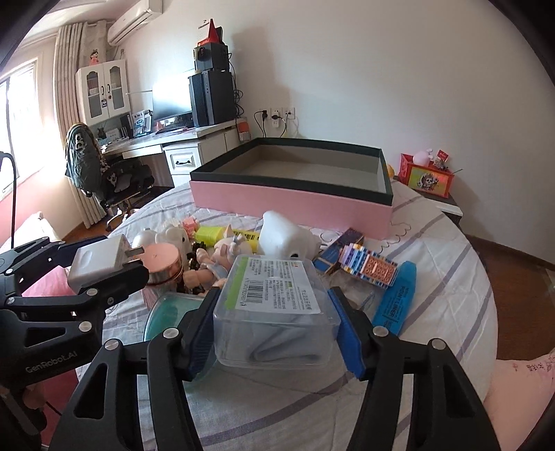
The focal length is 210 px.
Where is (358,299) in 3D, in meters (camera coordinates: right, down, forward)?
(0.074, 0.054, 0.171)

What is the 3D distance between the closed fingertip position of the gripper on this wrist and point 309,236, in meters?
0.074

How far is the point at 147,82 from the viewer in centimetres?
143.8

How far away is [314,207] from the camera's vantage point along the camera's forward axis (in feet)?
0.816

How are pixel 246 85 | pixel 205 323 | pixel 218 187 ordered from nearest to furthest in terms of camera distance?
pixel 205 323, pixel 218 187, pixel 246 85

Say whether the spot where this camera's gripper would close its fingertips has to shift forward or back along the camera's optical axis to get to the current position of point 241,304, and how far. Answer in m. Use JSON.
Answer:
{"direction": "back", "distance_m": 0.033}

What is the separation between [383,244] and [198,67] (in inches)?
57.33

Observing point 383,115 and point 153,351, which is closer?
point 153,351

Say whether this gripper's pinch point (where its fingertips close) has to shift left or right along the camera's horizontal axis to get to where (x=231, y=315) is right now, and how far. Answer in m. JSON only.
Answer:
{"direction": "left", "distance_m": 0.019}

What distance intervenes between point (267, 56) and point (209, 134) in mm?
701

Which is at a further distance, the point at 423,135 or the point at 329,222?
the point at 423,135

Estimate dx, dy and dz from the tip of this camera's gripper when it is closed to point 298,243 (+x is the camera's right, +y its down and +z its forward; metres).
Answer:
(0.019, -0.032, 0.045)

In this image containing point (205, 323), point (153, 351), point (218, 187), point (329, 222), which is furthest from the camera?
point (218, 187)

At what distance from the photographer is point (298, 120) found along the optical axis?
1286 millimetres

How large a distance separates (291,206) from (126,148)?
5.447 ft

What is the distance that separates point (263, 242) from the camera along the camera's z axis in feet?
0.627

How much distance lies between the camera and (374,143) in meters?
1.183

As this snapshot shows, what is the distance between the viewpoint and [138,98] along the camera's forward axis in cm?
158.3

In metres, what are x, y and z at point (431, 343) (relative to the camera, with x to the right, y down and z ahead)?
(0.064, 0.043, 0.061)

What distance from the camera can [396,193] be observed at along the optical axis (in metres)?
0.328

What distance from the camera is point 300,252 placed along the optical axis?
0.177 m

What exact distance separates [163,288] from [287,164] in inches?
14.96

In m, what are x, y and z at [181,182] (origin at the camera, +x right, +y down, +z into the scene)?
(-0.585, -0.354, 1.251)

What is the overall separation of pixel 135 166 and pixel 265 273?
1.976 meters

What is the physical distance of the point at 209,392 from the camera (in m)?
0.113

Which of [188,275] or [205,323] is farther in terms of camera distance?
[188,275]

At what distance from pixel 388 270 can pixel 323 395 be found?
0.347 ft
